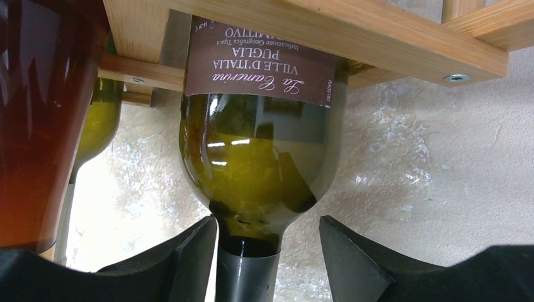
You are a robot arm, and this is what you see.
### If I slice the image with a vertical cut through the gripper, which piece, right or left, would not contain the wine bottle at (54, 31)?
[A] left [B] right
[B]

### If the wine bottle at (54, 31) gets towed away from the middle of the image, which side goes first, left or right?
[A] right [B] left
[B]

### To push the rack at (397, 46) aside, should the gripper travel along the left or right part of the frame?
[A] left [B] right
[B]

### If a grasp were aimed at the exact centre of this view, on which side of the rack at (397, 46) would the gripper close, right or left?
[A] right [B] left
[B]

